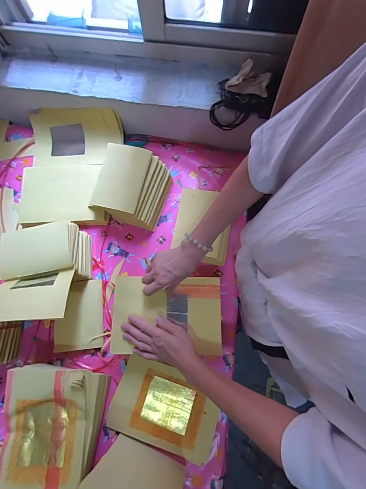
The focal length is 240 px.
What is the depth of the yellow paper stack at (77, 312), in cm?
59.5
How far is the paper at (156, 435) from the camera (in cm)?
54.5
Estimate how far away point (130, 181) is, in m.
0.550
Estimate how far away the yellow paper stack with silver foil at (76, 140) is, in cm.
68.7
